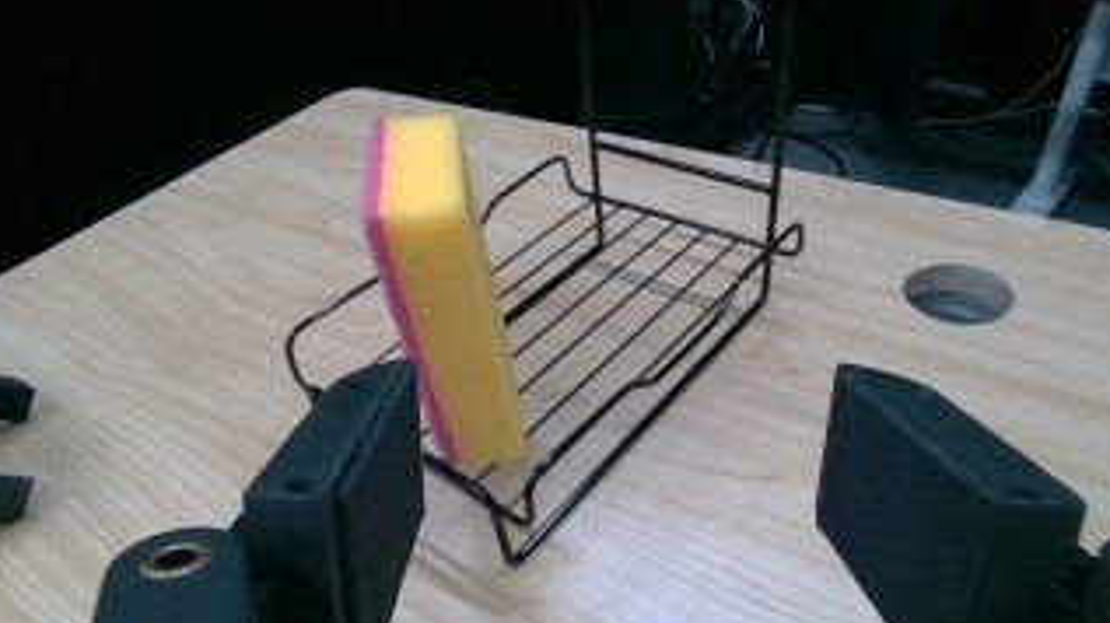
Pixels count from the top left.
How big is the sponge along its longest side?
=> Around 0.122 meters.
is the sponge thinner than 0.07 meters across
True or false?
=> True.
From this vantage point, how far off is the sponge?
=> Around 0.214 meters.
